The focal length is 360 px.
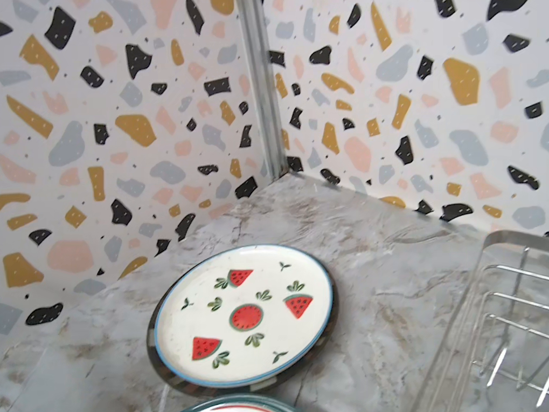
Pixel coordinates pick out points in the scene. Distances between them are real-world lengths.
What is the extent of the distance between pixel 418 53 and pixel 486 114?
4.68 inches

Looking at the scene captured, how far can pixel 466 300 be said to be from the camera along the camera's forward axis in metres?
0.397

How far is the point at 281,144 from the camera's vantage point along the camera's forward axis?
0.775m

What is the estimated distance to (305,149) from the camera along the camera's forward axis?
0.738m

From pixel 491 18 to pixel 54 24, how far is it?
1.759ft

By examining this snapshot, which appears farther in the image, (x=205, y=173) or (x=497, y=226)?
(x=205, y=173)

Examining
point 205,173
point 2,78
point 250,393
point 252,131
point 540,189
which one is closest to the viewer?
point 250,393

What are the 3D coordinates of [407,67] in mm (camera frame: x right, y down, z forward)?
(190, -180, 516)

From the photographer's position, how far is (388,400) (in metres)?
0.319

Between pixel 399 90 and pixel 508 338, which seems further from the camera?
pixel 399 90

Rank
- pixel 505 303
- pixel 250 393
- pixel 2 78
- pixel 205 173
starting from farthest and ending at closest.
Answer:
1. pixel 205 173
2. pixel 2 78
3. pixel 505 303
4. pixel 250 393

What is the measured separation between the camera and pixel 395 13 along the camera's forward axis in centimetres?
50.0

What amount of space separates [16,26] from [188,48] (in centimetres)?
22.6

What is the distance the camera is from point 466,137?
49.2 centimetres

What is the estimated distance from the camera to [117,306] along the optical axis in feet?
1.659

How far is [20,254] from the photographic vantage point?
534mm

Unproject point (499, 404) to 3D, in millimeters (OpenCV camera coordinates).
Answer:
(205, 169, 296)

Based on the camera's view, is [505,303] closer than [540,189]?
Yes

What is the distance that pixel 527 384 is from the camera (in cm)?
30.5

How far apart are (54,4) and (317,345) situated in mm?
509

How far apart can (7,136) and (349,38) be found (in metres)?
0.482

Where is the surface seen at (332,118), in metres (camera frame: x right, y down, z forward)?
(0.105, -0.141, 0.653)

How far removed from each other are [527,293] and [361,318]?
19.7 centimetres
